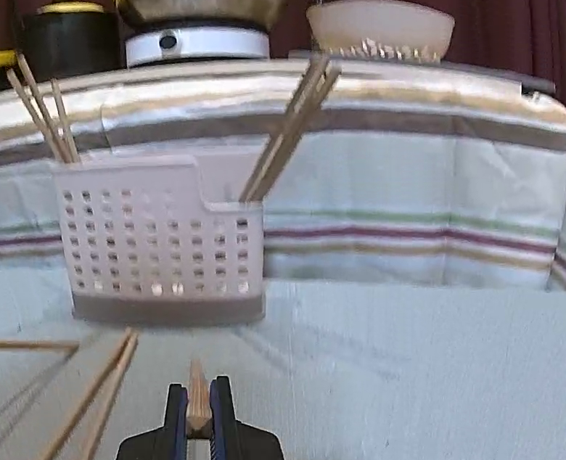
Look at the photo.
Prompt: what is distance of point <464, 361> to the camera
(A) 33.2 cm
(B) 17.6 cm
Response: A

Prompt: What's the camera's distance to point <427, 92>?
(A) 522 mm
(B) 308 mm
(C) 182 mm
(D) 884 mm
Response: A

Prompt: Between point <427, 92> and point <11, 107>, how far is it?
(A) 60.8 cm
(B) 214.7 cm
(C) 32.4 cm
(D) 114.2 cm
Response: A

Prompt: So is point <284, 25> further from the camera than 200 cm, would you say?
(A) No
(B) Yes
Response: A

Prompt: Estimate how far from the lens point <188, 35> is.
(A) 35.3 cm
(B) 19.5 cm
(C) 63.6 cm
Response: C

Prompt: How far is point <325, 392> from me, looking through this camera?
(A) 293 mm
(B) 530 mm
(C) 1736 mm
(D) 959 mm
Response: A

